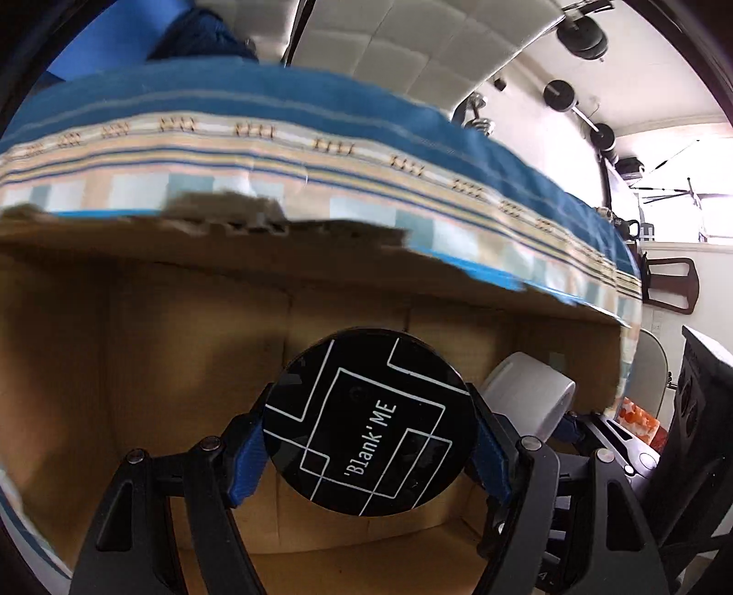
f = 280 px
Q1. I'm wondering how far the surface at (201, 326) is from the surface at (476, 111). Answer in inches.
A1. 52.7 inches

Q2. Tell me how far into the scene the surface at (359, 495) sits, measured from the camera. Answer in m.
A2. 0.088 meters

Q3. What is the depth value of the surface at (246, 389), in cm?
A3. 14.6 centimeters

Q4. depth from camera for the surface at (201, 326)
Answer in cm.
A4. 13.3 centimeters

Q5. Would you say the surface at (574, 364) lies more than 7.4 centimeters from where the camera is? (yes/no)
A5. yes

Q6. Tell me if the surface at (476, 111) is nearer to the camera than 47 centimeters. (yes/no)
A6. no

